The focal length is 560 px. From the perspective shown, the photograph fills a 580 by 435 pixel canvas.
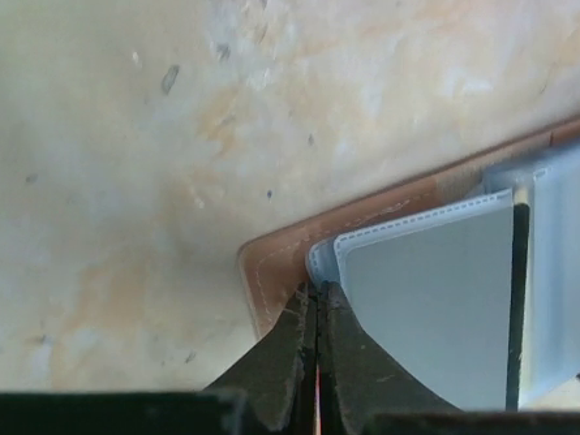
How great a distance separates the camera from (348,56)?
0.441 ft

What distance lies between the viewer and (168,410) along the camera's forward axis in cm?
3.3

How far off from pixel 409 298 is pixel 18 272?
0.327ft

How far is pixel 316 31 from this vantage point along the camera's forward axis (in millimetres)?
129

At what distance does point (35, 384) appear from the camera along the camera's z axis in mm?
134

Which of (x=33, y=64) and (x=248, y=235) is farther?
(x=248, y=235)

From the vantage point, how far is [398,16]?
136 mm

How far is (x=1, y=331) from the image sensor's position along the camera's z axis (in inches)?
4.97

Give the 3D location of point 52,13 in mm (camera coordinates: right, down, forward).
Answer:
(-44, -38, 108)

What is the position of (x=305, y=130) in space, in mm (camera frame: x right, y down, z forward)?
(4, -21, 137)

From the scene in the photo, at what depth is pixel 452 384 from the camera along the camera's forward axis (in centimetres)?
17.9

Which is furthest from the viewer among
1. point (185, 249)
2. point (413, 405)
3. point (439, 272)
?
point (439, 272)

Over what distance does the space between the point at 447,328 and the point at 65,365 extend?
0.350ft

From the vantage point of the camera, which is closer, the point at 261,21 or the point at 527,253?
the point at 261,21

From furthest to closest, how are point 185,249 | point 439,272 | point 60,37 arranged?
1. point 439,272
2. point 185,249
3. point 60,37

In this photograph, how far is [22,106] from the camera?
0.11 metres

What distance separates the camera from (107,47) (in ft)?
0.37

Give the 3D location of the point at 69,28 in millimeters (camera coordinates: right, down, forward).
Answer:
(-42, -36, 110)

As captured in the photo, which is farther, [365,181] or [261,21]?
[365,181]

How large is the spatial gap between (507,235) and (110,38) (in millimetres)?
121

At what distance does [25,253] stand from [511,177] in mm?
128

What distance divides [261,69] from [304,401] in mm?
77

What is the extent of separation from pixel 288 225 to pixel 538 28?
89 millimetres
